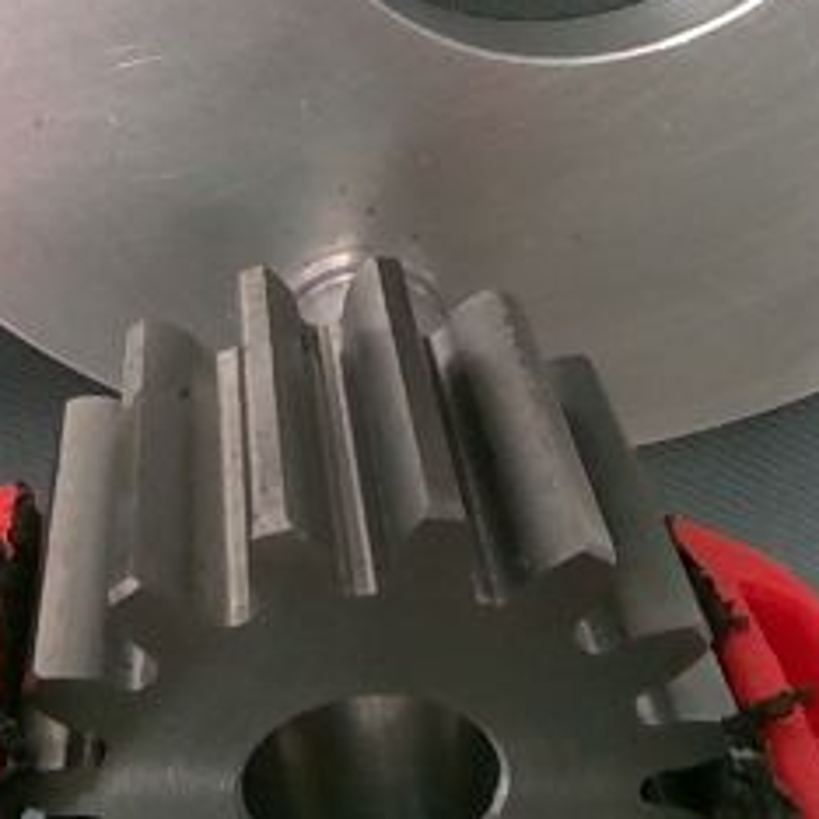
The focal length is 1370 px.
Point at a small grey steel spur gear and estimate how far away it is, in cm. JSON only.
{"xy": [372, 680], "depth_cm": 7.4}
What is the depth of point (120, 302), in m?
0.12
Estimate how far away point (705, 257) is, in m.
0.12
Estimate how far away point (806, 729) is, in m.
0.07
